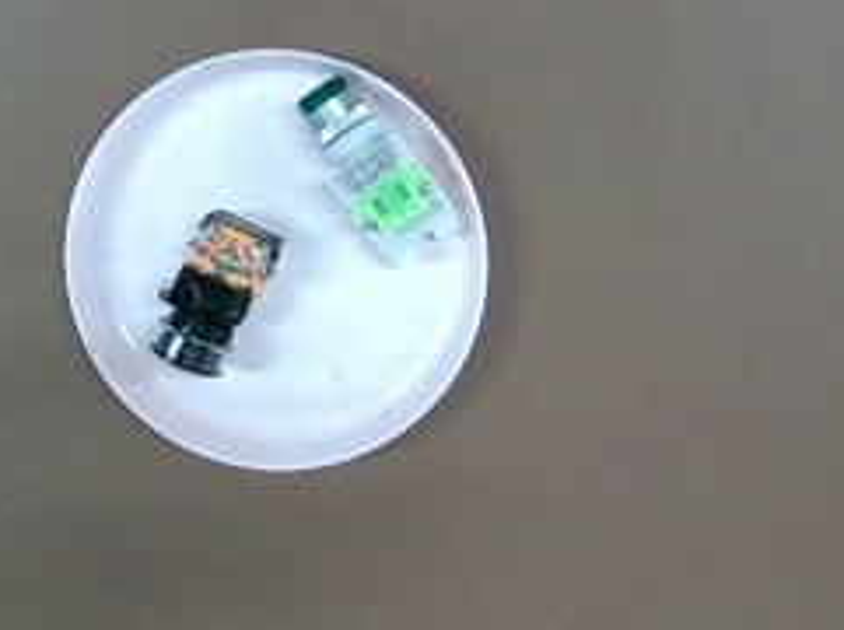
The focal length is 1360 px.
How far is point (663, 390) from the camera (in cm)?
60.5
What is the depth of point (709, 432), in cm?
60.7
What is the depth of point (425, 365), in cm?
60.3
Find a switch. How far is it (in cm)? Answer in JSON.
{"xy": [211, 295], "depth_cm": 57.8}
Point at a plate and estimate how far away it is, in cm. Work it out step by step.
Position in the image: (323, 397)
Edges: (64, 260), (488, 260)
Span in pixels = 488 − 64 = 424 px
Real span ≈ 18.6 cm
Depth = focal length × real span ÷ span in pixels = 1360 × 18.6 ÷ 424 = 59.7 cm
